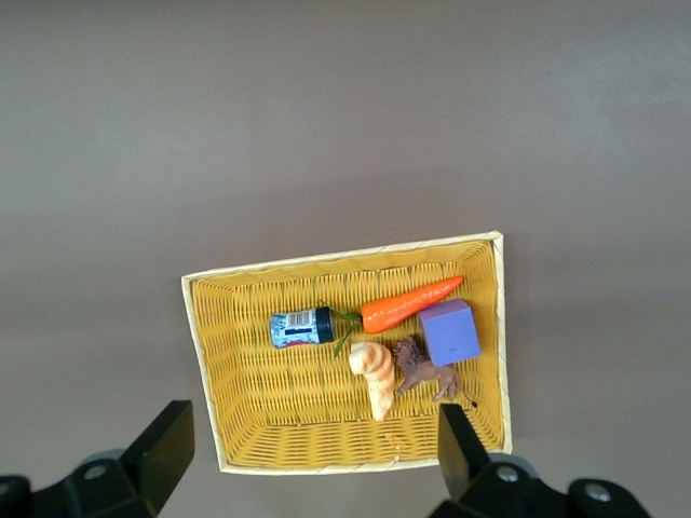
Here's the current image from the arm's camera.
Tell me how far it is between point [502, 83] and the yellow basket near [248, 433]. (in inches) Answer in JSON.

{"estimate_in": 22.8}

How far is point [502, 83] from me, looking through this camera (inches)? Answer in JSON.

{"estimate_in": 20.1}

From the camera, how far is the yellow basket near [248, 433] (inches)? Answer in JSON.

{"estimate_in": 23.5}

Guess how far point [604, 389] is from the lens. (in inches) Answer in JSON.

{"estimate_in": 22.3}

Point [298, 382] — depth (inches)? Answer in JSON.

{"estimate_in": 23.1}

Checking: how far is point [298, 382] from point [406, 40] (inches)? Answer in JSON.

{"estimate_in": 18.5}

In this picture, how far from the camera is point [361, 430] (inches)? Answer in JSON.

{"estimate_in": 22.8}

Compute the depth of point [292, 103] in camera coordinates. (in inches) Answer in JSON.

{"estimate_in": 20.8}

